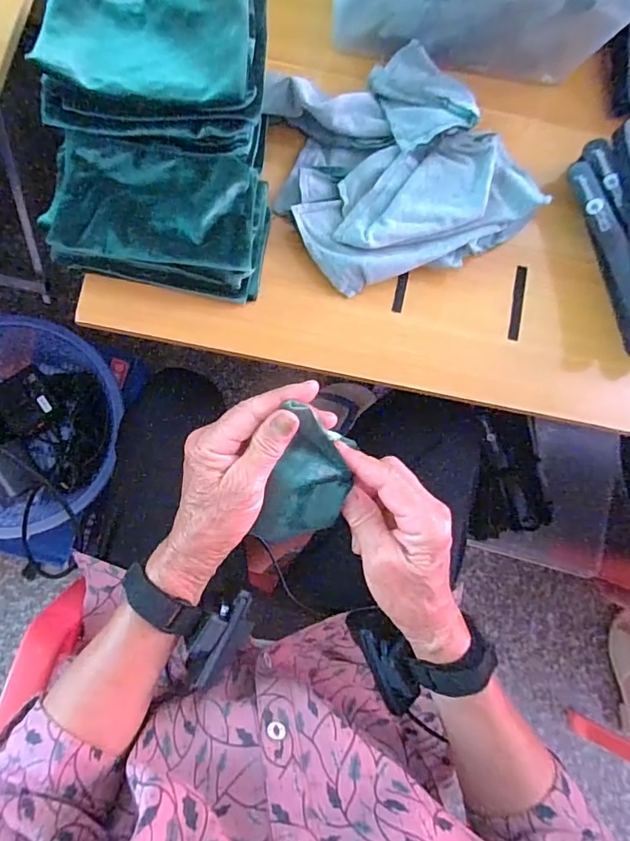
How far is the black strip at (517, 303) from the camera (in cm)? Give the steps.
Edges: (522, 266), (512, 341)
Actual size ≈ 7.4 cm
Size in pixels = sqrt((522 - 512)^2 + (341 - 266)^2) = 76 px
Focal length ≈ 480 px
Depth = focal length * actual size / size in pixels = 480 * 7.4 / 76 = 46.7 cm
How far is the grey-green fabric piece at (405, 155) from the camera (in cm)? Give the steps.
Edges: (299, 77), (442, 268)
Actual size ≈ 22.2 cm
Size in pixels = sqrt((442 - 299)^2 + (268 - 77)^2) = 239 px
Depth = focal length * actual size / size in pixels = 480 * 22.2 / 239 = 44.6 cm
